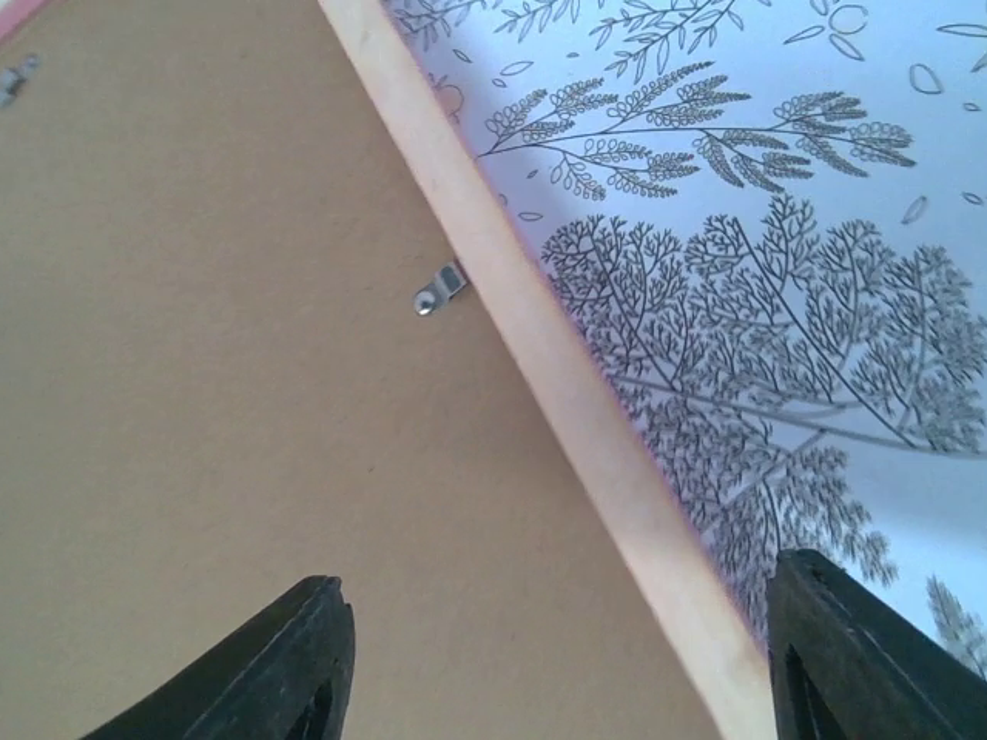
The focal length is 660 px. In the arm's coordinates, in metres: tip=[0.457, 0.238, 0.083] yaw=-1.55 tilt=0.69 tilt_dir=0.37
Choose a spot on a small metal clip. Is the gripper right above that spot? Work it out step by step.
Small metal clip: at (13, 77)
Spot straight below the gripper: (608, 572)
Error right in the picture ≈ -0.218 m
Error up in the picture ≈ 0.173 m
Picture right, in the arm's axes = (cos(yaw), sin(yaw)) = (cos(-1.55), sin(-1.55)) = (0.021, -1.000)
Picture up, in the arm's axes = (-sin(yaw), cos(yaw)) = (1.000, 0.021)
Move = error right * picture right + error up * picture up = -0.218 * (0.021, -1.000) + 0.173 * (1.000, 0.021) = (0.168, 0.222) m
Target = tip + move = (0.457, 0.238) + (0.168, 0.222) = (0.625, 0.460) m
Length of the move = sqrt(0.168^2 + 0.222^2) = 0.278 m
Lined up (within 0.02 m)? 0.278 >= 0.02, so no
